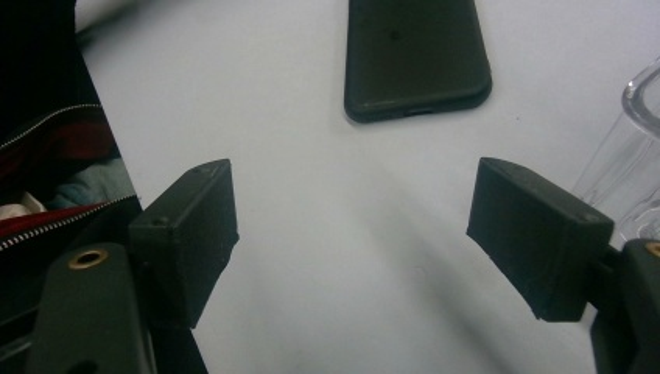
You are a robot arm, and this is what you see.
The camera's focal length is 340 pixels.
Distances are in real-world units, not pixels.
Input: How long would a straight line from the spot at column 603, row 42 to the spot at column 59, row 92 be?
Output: From the spot at column 603, row 42 to the spot at column 59, row 92 it is 46cm.
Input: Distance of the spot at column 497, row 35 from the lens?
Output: From the viewpoint of this photo, the spot at column 497, row 35 is 19cm away.
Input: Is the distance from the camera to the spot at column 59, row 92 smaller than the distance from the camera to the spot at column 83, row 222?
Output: no
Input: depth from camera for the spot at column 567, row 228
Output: Relative to the camera, the spot at column 567, row 228 sits at a depth of 7cm.
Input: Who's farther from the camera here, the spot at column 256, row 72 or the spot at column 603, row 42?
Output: Of the spot at column 256, row 72 and the spot at column 603, row 42, the one with the larger depth is the spot at column 256, row 72.
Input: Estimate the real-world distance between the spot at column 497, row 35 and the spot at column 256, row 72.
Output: The actual distance between the spot at column 497, row 35 and the spot at column 256, row 72 is close to 16cm.
